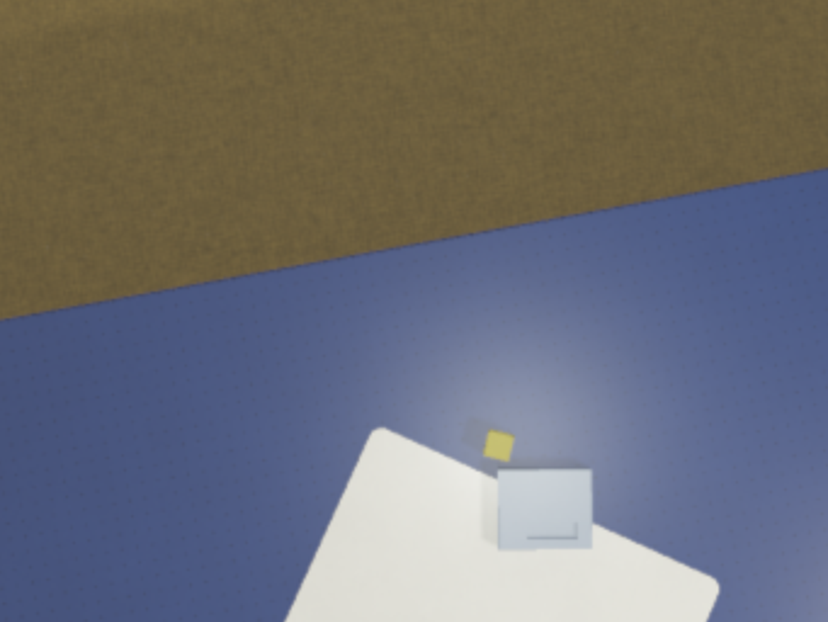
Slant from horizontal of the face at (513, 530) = 2°
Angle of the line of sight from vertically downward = 5°
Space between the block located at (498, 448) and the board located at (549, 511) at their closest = 0.7 cm
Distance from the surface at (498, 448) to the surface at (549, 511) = 6.6 cm
